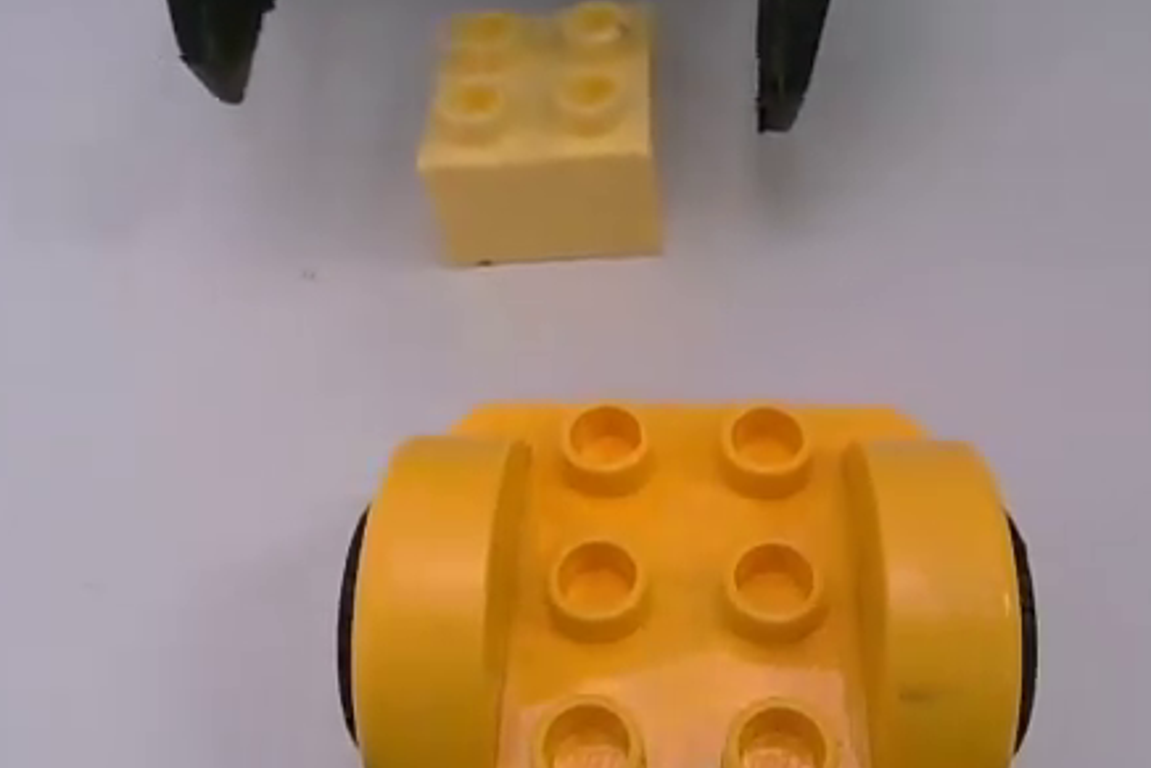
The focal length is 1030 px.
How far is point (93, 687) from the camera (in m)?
0.123
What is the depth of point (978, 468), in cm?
9.5
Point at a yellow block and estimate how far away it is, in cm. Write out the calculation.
Pixel: (539, 172)
Edges: (530, 18), (543, 258)
Apparent size = sqrt((543 - 530)^2 + (258 - 18)^2) = 240 px
True size ≈ 3.6 cm
Depth = focal length * true size / apparent size = 1030 * 3.6 / 240 = 15.4 cm
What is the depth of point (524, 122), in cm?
14.5
